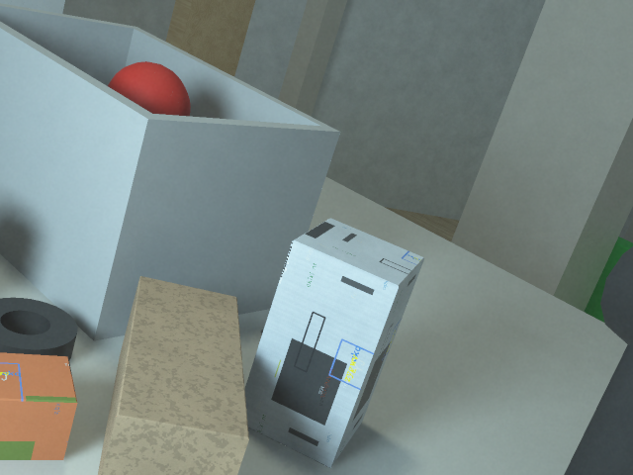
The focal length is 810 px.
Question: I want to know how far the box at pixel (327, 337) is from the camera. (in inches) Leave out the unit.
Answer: 20

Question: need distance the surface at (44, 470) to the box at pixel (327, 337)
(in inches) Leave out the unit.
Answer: 7

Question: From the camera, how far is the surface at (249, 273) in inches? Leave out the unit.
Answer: 27

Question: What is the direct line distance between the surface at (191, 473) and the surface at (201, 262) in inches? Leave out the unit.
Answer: 9

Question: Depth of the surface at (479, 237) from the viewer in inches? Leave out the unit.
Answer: 82

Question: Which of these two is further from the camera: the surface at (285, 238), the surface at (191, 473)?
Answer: surface at (285, 238)

